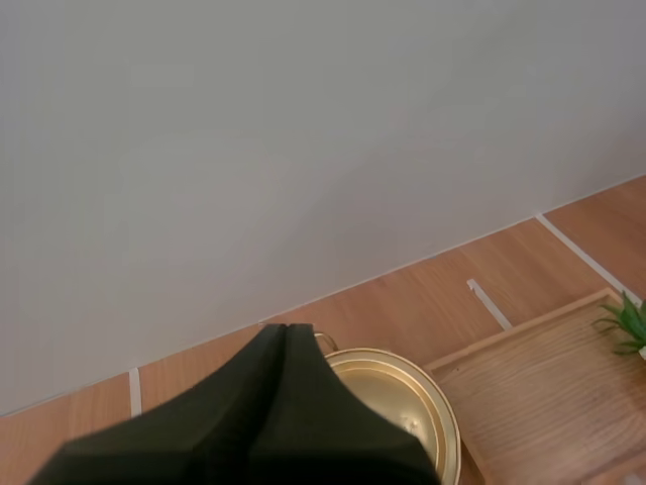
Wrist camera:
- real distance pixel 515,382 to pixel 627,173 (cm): 42
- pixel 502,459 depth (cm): 38
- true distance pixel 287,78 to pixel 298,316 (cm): 32
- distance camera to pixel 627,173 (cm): 62
